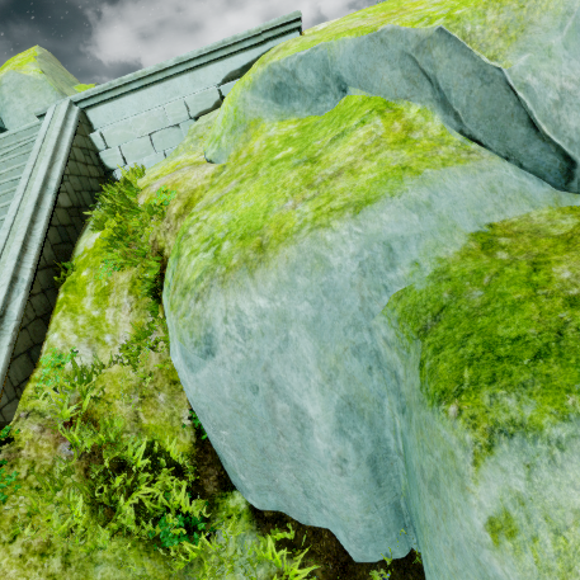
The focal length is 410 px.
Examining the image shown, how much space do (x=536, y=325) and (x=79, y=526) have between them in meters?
4.30

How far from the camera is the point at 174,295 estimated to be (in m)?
4.30

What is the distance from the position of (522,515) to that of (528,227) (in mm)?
2121

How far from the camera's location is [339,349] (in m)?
3.45

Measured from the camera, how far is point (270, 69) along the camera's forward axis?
607cm

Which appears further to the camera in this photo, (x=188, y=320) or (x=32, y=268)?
(x=32, y=268)

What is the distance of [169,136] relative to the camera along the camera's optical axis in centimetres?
873

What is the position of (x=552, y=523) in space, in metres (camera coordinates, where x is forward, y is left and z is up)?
(2.03, -1.31, -1.15)

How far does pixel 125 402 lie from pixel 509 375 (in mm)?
4327

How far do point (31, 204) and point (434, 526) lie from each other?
6.97 meters

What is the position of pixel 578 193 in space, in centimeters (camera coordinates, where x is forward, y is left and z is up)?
(321, -238, 80)

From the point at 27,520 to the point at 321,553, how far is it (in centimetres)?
282

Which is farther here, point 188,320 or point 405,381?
point 188,320

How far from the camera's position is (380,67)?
4.42 m

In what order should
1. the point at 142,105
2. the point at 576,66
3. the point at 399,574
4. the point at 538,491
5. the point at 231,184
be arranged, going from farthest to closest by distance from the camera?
the point at 142,105 > the point at 231,184 > the point at 399,574 > the point at 576,66 > the point at 538,491

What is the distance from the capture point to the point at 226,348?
365cm

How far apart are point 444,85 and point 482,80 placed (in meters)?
0.46

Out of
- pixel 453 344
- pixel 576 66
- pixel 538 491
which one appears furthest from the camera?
pixel 576 66

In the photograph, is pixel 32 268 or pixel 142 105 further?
pixel 142 105

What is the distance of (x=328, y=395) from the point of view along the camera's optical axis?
3.39 m

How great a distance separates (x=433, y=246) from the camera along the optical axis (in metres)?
3.25

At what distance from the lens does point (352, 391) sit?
11.1 feet

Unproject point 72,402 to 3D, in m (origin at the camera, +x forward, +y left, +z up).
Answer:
(5.03, 2.57, -1.33)
